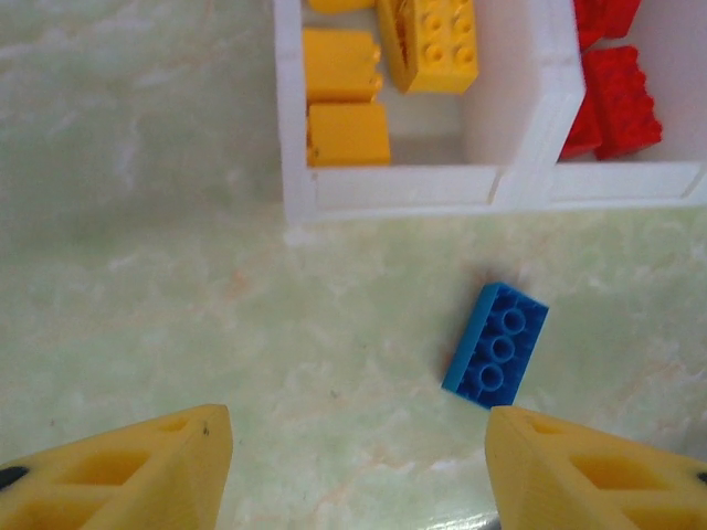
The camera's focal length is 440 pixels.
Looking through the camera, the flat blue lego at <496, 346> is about 0.23 metres away.
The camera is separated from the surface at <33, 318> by 0.21 metres.
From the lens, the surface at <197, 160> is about 0.24 metres away.
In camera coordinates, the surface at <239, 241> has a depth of 0.23 metres.
